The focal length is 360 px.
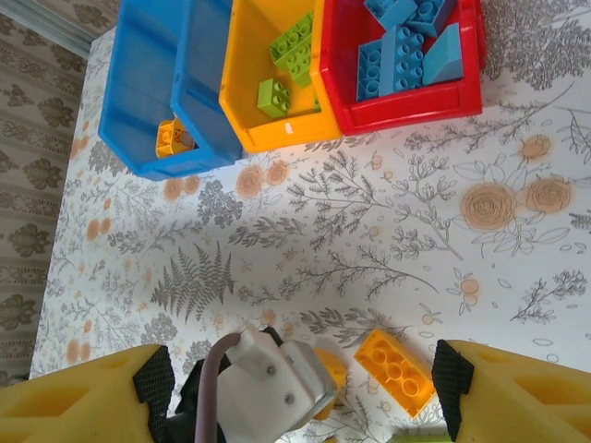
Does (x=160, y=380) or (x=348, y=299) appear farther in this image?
(x=348, y=299)

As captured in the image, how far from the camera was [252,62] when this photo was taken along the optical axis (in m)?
0.404

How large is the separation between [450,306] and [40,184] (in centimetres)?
81.8

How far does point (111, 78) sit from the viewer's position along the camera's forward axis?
0.451m

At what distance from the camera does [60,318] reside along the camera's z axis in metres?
0.630

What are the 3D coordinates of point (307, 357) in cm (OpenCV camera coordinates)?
(0.6, 8.3, 21.8)

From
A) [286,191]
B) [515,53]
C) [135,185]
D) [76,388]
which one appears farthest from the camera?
[135,185]

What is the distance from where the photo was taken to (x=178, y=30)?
1.668 ft

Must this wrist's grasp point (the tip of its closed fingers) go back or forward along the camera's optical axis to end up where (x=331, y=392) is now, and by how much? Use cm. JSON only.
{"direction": "forward", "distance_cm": 12.0}

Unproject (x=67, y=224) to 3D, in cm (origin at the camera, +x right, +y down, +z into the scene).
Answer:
(-43.9, 0.7, 68.1)

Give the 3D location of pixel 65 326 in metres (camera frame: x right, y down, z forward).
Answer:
(-0.402, 0.181, 0.615)

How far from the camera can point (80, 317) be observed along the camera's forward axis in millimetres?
592

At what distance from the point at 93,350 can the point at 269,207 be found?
383 millimetres

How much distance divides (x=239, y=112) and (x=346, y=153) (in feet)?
0.404

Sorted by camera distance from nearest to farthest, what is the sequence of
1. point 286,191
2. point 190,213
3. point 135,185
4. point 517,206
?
point 517,206 < point 286,191 < point 190,213 < point 135,185

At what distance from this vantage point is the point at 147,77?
49.2cm

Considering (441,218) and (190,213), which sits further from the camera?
(190,213)

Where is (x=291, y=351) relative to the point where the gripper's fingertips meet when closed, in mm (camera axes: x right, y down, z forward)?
(-5, 42, 123)

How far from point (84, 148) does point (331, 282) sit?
2.012ft

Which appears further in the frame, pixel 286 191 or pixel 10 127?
pixel 10 127

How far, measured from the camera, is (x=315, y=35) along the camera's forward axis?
0.318 meters

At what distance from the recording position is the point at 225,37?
0.433 m

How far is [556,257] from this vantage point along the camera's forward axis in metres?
0.255

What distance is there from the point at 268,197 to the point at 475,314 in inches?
9.50

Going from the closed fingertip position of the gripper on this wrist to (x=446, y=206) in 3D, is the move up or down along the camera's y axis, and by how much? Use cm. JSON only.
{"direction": "up", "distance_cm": 4.8}

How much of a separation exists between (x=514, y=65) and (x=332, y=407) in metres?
0.334

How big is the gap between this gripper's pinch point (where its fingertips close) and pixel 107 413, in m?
0.046
